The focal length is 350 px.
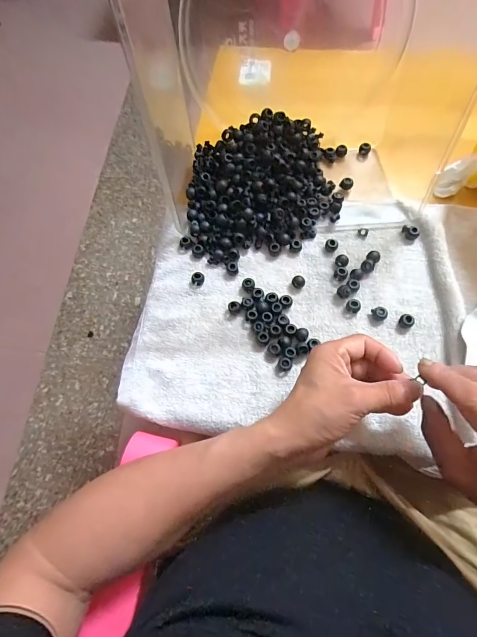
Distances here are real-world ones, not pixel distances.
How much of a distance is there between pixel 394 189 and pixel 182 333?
14.42 inches

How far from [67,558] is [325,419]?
0.734 feet

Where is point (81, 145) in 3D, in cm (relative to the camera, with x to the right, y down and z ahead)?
(-64.0, -70.7, 141.9)

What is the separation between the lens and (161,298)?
0.417 meters

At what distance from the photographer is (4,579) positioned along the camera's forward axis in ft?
0.829

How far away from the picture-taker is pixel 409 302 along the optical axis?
400 mm

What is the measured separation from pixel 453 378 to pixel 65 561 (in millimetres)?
320

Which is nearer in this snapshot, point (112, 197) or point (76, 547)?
point (76, 547)

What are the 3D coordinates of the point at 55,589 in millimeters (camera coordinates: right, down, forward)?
(-135, 199, 256)

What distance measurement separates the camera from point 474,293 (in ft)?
1.293

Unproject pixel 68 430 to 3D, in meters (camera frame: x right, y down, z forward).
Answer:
(-0.427, 0.281, 0.872)

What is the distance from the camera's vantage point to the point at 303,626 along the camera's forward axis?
0.312m

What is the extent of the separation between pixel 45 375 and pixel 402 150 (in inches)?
36.33

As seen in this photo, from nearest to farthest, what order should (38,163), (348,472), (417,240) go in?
(348,472) < (417,240) < (38,163)

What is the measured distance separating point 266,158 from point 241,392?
0.289 meters

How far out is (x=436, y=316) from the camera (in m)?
0.391

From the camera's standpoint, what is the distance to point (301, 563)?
0.340 metres

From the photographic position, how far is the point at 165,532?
10.83 inches

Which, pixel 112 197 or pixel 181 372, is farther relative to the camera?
pixel 112 197

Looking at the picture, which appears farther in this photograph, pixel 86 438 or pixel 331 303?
pixel 86 438

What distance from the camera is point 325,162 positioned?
476 mm

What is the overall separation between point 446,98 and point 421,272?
0.753ft

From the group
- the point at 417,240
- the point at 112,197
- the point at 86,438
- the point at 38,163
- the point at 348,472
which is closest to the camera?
the point at 348,472
